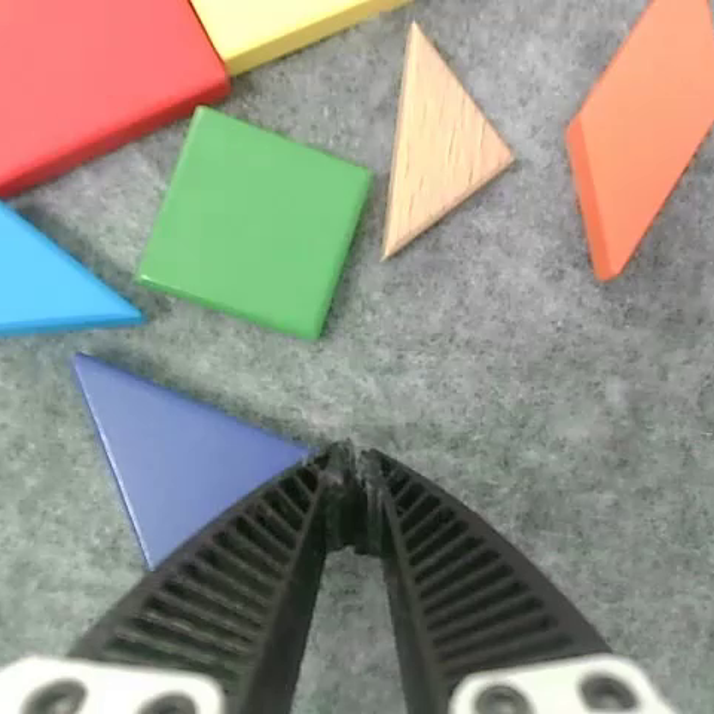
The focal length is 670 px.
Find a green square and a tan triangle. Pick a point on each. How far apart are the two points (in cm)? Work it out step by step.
Green square: at (253, 231), depth ~ 12.7 cm
Tan triangle: at (448, 149), depth ~ 13.5 cm
Gap across the image ~ 4.1 cm
Depth gap = 13.5 - 12.7 = 0.8 cm
Total distance = sqrt(gap across the image**2 + depth gap**2) = sqrt(4.1**2 + 0.8**2) = 4.2 cm
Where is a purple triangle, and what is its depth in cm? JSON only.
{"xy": [185, 460], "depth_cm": 12.2}
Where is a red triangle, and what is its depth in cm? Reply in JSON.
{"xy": [39, 85], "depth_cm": 12.3}
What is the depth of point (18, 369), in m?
0.128
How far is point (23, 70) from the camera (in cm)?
12.3
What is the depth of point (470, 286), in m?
0.144
